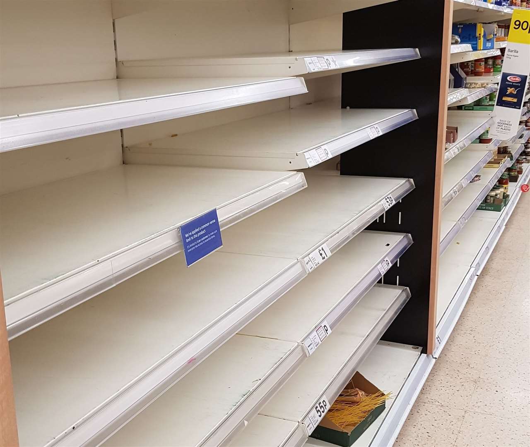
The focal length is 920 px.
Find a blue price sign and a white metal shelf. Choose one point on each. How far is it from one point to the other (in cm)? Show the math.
Blue price sign: at (201, 236), depth ≈ 190.6 cm
White metal shelf: at (269, 63), depth ≈ 219.0 cm
Offset in the image plane ≈ 43.1 cm
Depth offset = 219.0 − 190.6 = 28.4 cm
Straight-line distance = √(offset in the image plane² + depth offset²) = √(43.1² + 28.4²) = 51.6 cm
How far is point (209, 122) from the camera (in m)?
2.748
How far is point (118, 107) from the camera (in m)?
1.685
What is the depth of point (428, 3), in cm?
301.5
